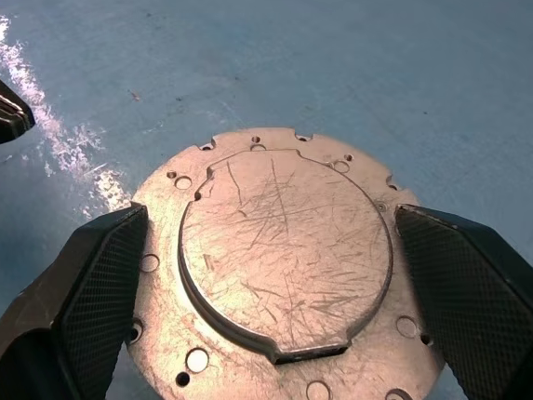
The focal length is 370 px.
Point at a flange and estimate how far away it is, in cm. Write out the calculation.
Location: (273, 267)
Opposite edges: (141, 263), (404, 264)
Size in pixels = √((404 - 141)² + (264 - 263)²) = 263 px
Actual size ≈ 6.7 cm
Depth = focal length × actual size / size in pixels = 370 × 6.7 / 263 = 9.4 cm
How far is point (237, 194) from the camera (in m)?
0.102
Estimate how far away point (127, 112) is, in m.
0.199
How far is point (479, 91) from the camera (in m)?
0.213
